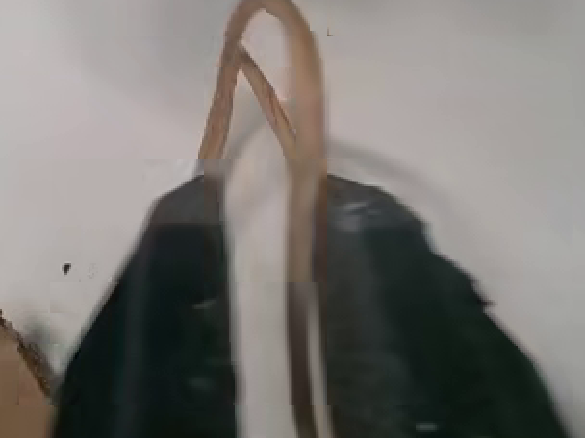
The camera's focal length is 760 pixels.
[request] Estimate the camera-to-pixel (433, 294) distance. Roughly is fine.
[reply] Pixel (433, 294) sits about 3 inches away.
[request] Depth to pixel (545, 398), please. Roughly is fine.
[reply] I'd estimate 3 inches.
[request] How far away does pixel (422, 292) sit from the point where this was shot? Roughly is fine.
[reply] Maybe 3 inches.
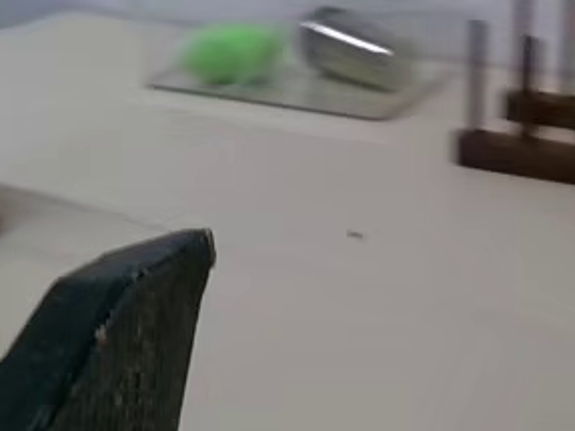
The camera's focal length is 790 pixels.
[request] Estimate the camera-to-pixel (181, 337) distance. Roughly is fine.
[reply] Pixel (181, 337) sits about 4 inches away.
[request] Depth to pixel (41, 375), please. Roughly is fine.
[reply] I'd estimate 3 inches.
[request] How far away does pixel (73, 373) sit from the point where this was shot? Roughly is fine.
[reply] Maybe 3 inches.
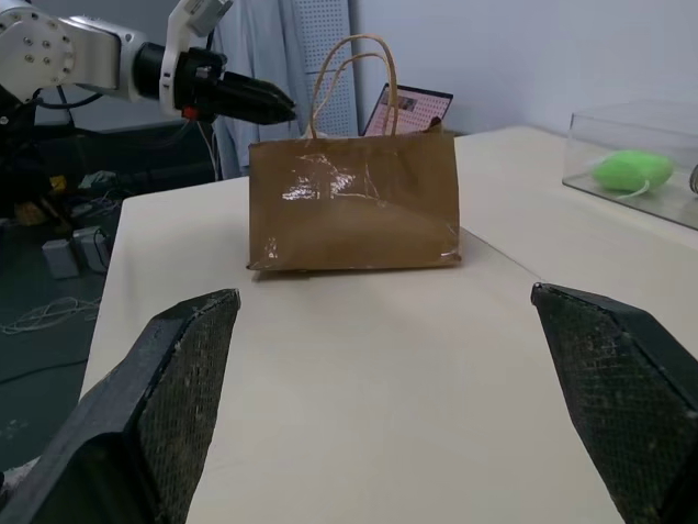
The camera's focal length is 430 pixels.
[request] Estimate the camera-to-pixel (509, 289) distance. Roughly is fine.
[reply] Pixel (509, 289) sits about 15 inches away.
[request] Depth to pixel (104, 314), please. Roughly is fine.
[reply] I'd estimate 16 inches.
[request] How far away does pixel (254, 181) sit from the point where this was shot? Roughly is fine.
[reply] Maybe 16 inches.
